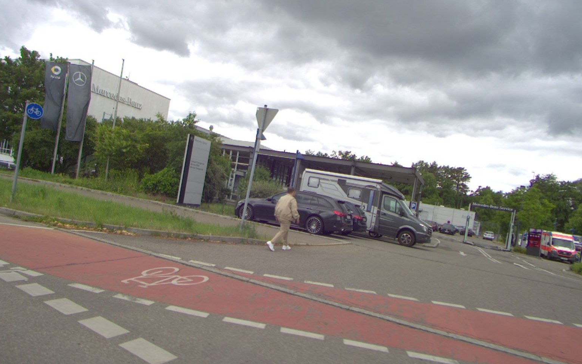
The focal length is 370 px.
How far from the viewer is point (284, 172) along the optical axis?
115ft

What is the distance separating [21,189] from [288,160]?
1983 cm

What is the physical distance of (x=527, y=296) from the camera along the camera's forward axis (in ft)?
26.1

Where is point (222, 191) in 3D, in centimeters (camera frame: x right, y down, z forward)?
(-463, 64, 2468)

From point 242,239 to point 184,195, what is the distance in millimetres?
7909

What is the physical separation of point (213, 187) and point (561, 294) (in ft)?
50.1

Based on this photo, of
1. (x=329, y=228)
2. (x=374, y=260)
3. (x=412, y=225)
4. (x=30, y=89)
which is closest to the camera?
(x=374, y=260)

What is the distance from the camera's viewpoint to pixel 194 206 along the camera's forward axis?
16.3 metres

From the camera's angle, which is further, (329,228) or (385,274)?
(329,228)

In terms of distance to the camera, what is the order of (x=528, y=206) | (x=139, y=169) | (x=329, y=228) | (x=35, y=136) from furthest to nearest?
(x=528, y=206)
(x=35, y=136)
(x=139, y=169)
(x=329, y=228)

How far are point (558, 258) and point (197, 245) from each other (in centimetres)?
3908

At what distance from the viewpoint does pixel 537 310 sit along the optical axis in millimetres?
6784

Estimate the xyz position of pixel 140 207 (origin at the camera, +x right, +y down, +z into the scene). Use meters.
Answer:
(-5.97, 0.95, 14.32)

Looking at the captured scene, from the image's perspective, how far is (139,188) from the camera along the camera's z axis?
17.6 meters

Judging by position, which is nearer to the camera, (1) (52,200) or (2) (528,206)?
(1) (52,200)

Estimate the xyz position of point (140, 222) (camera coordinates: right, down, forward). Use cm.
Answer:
(-397, 102, 956)

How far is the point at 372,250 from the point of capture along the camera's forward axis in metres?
11.9

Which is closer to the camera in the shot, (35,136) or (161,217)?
(161,217)

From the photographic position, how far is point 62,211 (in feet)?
31.1

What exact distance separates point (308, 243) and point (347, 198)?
7.97 metres

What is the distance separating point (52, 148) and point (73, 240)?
75.5 feet

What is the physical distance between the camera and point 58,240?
710 cm

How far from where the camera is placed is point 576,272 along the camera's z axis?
23.0 m
